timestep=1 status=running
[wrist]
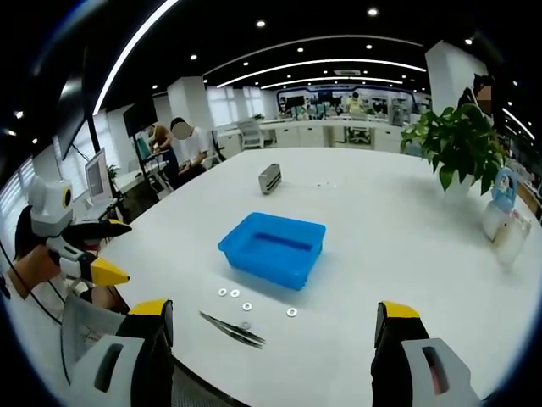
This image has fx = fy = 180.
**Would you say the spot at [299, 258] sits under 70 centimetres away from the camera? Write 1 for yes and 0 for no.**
1

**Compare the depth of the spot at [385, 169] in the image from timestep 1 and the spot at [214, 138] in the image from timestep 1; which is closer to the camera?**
The spot at [385, 169] in the image from timestep 1.

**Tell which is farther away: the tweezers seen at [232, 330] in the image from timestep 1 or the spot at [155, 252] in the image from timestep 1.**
The spot at [155, 252] in the image from timestep 1.

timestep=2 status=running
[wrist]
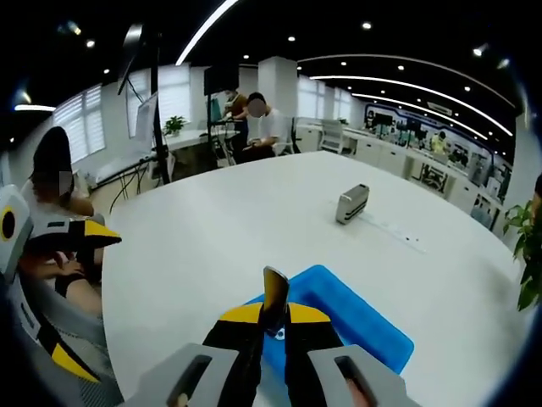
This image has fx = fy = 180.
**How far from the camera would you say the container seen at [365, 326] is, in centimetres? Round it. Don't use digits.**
Sixteen centimetres.

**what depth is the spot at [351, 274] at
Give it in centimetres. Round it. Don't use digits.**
Twenty-seven centimetres.

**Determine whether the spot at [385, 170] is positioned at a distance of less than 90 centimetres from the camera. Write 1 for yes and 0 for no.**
0

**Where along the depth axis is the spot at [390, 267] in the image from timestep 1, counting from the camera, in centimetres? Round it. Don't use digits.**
Twenty-seven centimetres.

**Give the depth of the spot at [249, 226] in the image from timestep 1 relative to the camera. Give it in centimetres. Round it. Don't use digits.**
Thirty-nine centimetres.

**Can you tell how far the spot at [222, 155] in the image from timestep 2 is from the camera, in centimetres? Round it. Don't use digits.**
Two hundred fifteen centimetres.

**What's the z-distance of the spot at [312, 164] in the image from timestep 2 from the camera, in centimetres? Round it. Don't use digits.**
Seventy-eight centimetres.

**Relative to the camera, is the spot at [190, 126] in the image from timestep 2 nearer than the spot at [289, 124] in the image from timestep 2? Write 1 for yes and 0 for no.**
0

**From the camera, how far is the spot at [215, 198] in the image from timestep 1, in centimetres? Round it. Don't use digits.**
Sixty-three centimetres.

